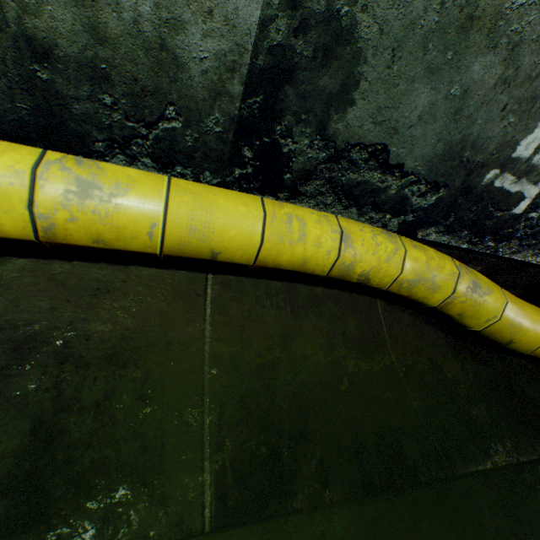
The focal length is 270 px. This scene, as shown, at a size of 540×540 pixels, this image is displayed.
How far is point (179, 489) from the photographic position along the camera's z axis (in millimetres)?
1003

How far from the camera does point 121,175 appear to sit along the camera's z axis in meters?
1.20

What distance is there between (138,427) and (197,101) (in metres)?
1.51

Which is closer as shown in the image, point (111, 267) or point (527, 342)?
point (111, 267)

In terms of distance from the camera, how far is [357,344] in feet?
5.87

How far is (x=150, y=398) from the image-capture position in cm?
118

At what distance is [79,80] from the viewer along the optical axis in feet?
3.91

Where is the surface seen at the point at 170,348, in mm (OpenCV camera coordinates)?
(-501, 391, 1352)

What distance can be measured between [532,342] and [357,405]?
1597 mm

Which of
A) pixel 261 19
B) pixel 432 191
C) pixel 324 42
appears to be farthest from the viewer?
pixel 432 191

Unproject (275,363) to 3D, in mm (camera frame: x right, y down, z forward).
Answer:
(30, 518, 1501)

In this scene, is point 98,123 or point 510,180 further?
point 510,180

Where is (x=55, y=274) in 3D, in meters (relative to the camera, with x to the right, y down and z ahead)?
(-1.03, 0.02, 1.30)

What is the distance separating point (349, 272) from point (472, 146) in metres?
1.24

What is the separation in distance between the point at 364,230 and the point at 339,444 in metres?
1.18

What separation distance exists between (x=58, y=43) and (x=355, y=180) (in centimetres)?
165

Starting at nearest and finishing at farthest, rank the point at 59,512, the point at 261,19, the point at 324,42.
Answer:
1. the point at 59,512
2. the point at 261,19
3. the point at 324,42

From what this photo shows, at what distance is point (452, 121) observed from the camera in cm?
169

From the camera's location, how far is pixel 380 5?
125 cm

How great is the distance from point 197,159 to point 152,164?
0.25 meters

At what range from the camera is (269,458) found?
1.17m

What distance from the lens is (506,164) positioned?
198 cm

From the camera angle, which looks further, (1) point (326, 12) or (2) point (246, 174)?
(2) point (246, 174)
